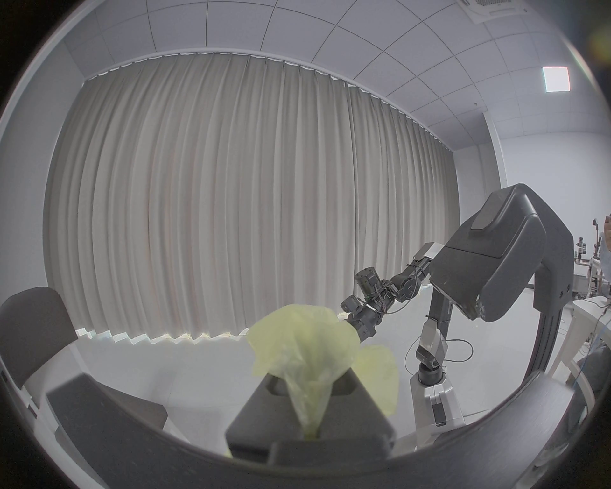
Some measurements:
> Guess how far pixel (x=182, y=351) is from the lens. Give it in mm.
1001 mm, roughly.
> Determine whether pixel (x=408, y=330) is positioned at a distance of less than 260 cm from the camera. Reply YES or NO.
YES
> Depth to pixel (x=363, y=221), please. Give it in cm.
Looks like 168.2 cm.
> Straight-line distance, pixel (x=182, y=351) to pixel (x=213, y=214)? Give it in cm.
It's about 115.5 cm.
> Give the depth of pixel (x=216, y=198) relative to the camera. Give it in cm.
I'd estimate 118.0 cm.
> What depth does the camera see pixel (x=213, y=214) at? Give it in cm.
It's roughly 120.5 cm from the lens.
